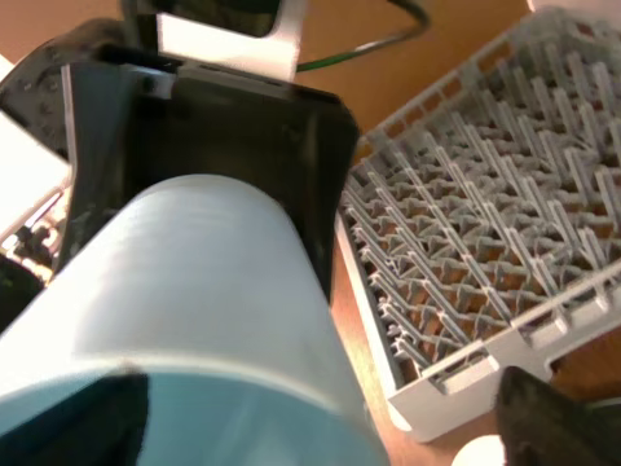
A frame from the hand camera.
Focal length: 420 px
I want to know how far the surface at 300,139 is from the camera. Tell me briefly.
Roughly 0.161 m from the viewpoint.
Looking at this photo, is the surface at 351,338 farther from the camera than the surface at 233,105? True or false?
True
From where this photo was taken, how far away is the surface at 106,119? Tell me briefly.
That's 0.147 m.
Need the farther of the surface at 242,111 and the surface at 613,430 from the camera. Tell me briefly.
My answer is the surface at 613,430.
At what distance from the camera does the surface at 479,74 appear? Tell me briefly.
About 0.699 m.
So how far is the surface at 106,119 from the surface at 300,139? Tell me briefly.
The distance is about 0.069 m.
